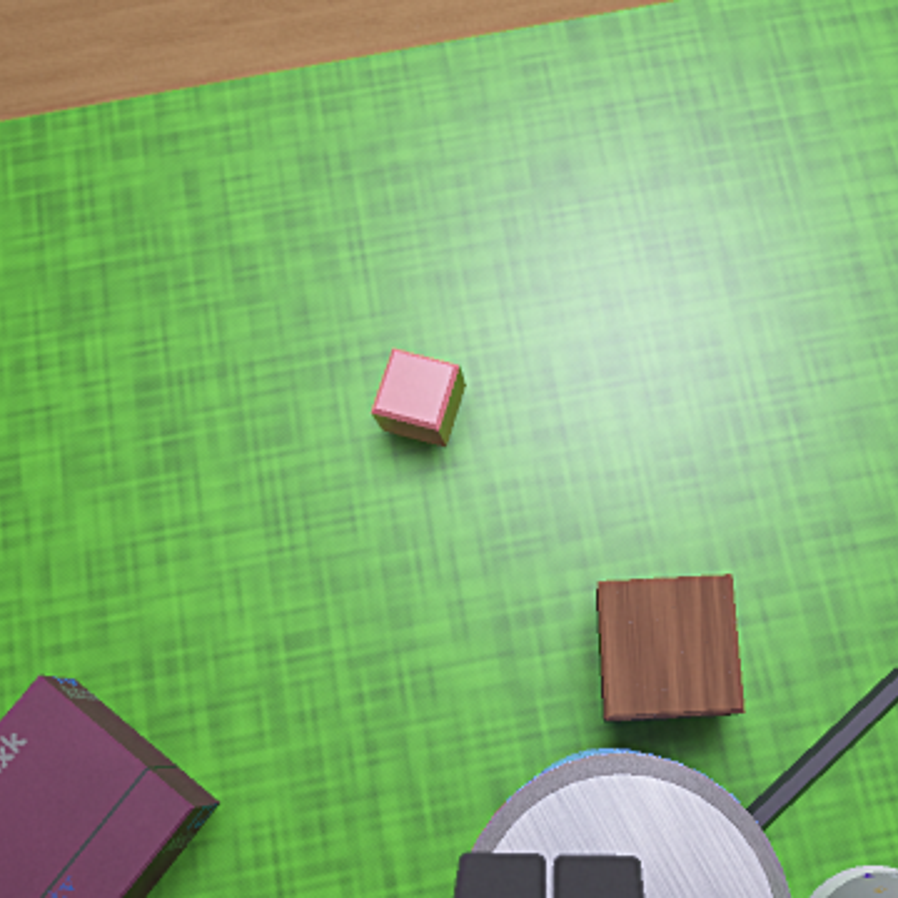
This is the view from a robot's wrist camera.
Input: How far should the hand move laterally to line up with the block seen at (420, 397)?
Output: 4.4 centimetres left.
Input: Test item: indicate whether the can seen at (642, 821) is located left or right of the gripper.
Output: Right.
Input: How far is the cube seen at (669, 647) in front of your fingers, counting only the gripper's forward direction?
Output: 16.8 centimetres.
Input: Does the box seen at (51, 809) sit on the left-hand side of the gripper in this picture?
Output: Yes.
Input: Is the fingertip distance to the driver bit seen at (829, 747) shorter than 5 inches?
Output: No.
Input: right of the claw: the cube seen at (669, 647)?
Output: Yes.
